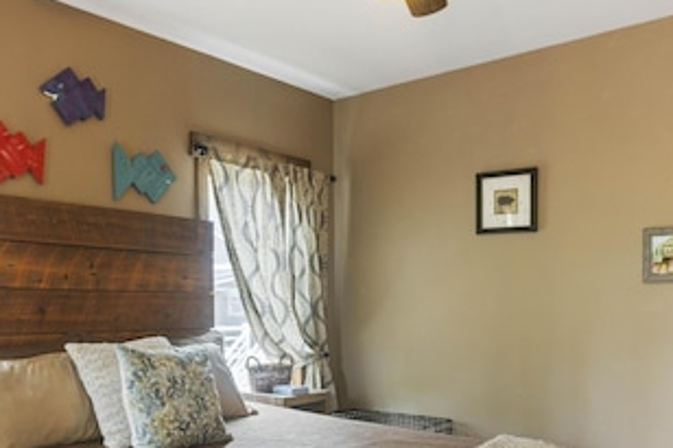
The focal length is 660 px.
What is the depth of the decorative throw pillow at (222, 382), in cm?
321.5
